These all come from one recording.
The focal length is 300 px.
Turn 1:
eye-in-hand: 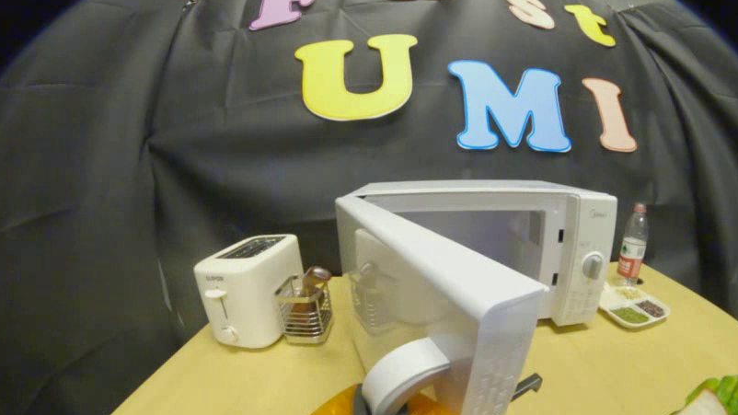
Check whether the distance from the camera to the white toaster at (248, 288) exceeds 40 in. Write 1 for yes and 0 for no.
0
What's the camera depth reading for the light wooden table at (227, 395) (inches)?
12.2 in
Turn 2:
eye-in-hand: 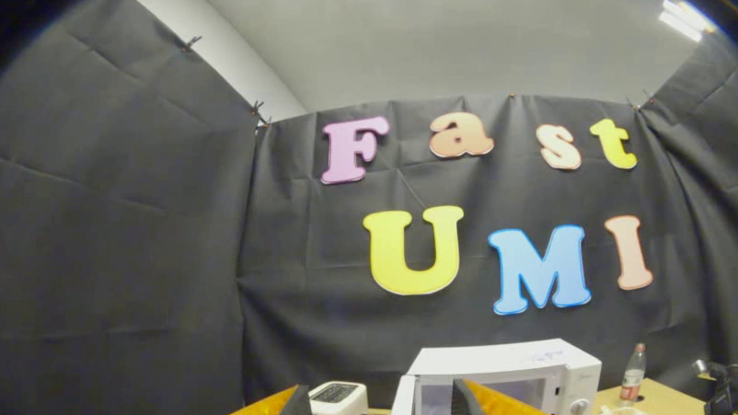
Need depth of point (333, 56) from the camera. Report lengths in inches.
99.7 in
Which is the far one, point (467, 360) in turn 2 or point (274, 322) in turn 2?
Point (274, 322) in turn 2
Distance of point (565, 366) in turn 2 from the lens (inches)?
16.7 in
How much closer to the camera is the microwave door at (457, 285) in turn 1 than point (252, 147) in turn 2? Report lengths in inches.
50.1 in
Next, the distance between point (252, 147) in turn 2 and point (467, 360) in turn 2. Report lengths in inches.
54.0 in
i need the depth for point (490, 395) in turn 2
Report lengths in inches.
4.1 in
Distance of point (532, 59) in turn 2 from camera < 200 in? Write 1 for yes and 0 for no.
1
